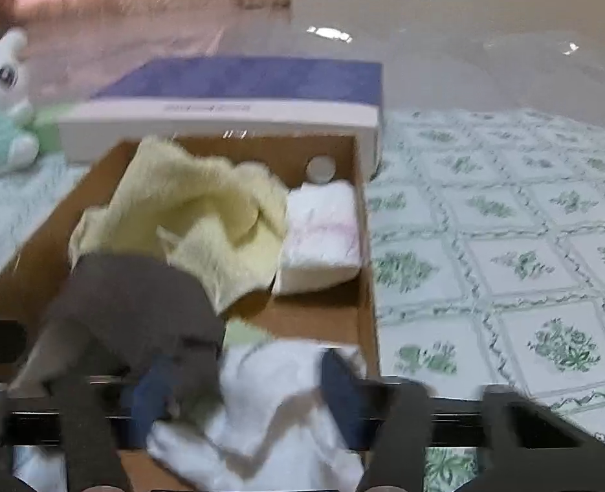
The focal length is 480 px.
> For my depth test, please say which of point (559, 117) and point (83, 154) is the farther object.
point (559, 117)
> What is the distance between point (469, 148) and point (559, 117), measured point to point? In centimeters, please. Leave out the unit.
25.2
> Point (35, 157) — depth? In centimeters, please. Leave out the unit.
53.7
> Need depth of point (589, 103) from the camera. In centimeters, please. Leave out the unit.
74.3
